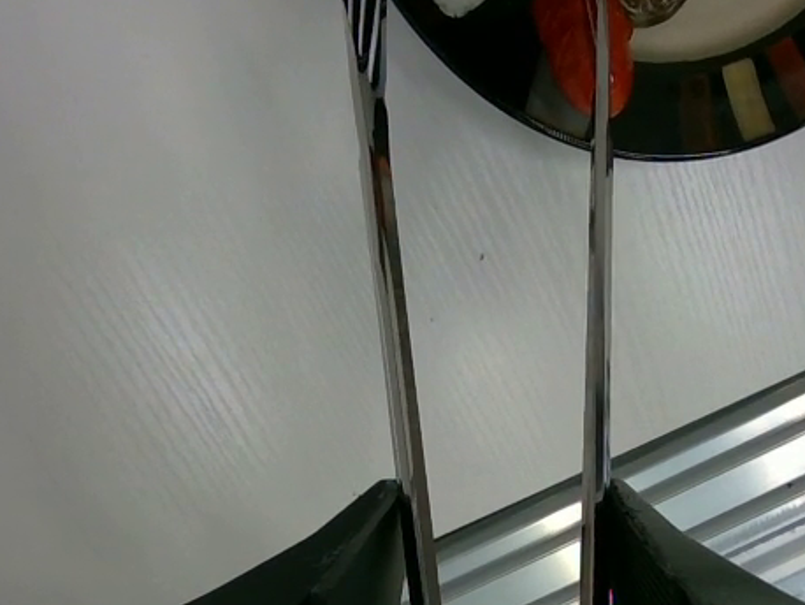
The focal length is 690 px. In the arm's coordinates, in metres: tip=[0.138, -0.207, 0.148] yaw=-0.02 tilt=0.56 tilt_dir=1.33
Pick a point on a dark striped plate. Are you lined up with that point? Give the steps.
Dark striped plate: pixel (739, 99)
Going straight down, the gripper lands at: (456, 347)
Gap right in the image ~ 0.099 m
Gap up in the image ~ 0.091 m
Image right, in the arm's axes = (cos(yaw), sin(yaw)) = (cos(-0.02), sin(-0.02)) = (1.000, -0.020)
Image up, in the arm's axes = (-sin(yaw), cos(yaw)) = (0.020, 1.000)
Move = gap right * image right + gap up * image up = 0.099 * (1.000, -0.020) + 0.091 * (0.020, 1.000) = (0.101, 0.089) m
Goal = tip + move = (0.138, -0.207) + (0.101, 0.089) = (0.239, -0.118) m
Length of the move = sqrt(0.101**2 + 0.089**2) = 0.135 m
Lined up (within 0.02 m)? 0.135 >= 0.02, so no
